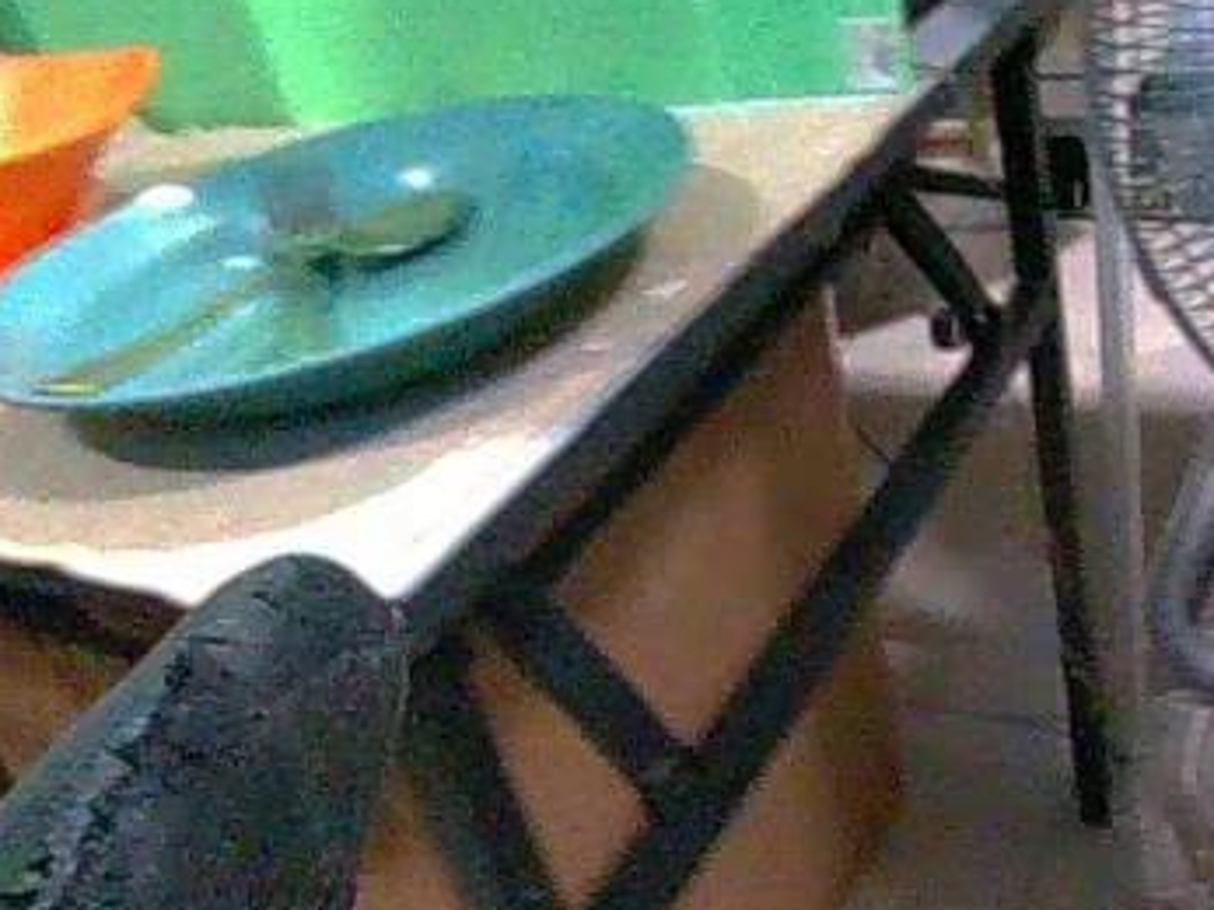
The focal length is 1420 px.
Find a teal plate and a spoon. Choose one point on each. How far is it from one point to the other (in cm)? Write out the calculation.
Teal plate: pixel (561, 176), depth ≈ 45.1 cm
Spoon: pixel (414, 225), depth ≈ 45.9 cm
Offset across the image ≈ 5.1 cm
Depth offset = 45.9 - 45.1 = 0.8 cm
Straight-line distance = sqrt(offset across the image^2 + depth offset^2) = sqrt(5.1^2 + 0.8^2) = 5.2 cm
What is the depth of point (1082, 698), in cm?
96.6
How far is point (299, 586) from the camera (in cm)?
8.8
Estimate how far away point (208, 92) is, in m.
0.70
